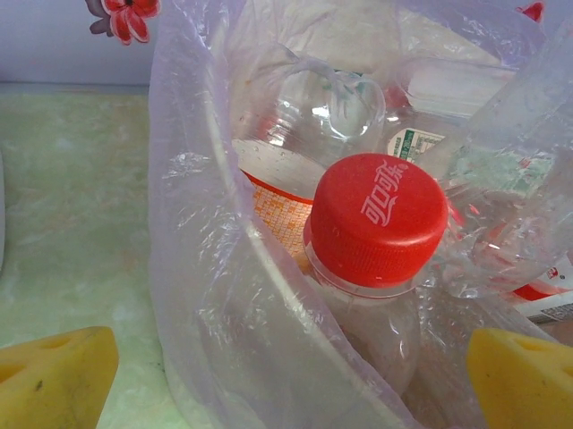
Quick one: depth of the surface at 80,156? Estimated at 41.2 centimetres.
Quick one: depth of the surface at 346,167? Estimated at 8.0 centimetres.
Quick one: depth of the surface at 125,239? Estimated at 38.0 centimetres.
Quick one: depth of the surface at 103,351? Estimated at 8.8 centimetres.
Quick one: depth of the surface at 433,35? Estimated at 21.6 centimetres.
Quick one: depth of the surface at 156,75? Estimated at 10.1 centimetres.
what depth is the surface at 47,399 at 6.8 centimetres or so.
